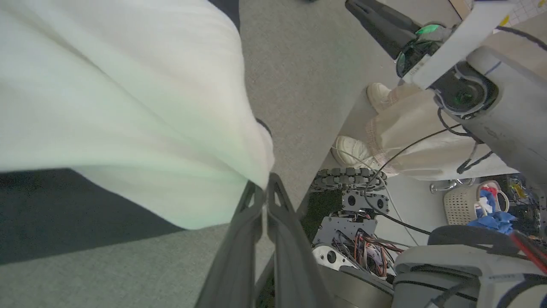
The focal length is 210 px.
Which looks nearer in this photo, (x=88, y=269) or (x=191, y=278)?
(x=88, y=269)

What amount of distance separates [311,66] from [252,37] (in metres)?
0.080

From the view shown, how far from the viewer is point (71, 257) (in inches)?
4.92

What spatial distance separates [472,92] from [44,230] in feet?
1.145

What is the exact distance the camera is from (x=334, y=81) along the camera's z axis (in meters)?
0.274

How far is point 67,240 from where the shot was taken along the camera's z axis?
0.416 ft

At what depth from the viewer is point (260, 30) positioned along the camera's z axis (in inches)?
8.46

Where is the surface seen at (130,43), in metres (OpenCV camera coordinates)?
(-0.098, -0.073, 0.143)

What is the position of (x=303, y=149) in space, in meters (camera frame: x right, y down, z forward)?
(0.036, 0.001, 0.241)

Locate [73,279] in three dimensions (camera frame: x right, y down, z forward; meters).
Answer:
(-0.124, 0.082, 0.124)

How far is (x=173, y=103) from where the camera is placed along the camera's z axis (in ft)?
0.462

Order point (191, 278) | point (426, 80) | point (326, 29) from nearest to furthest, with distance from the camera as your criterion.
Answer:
point (191, 278), point (426, 80), point (326, 29)

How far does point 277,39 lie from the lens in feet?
0.738

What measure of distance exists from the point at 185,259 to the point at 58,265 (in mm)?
77

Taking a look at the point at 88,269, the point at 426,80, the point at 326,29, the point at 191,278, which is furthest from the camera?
the point at 326,29

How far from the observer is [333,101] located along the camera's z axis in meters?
0.272

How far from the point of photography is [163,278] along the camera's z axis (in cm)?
15.3

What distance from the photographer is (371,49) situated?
32.8 centimetres

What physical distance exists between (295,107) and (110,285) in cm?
21.6

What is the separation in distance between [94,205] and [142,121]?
0.063 metres

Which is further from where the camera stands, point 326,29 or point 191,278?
point 326,29

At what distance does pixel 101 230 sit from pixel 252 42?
19.8 centimetres
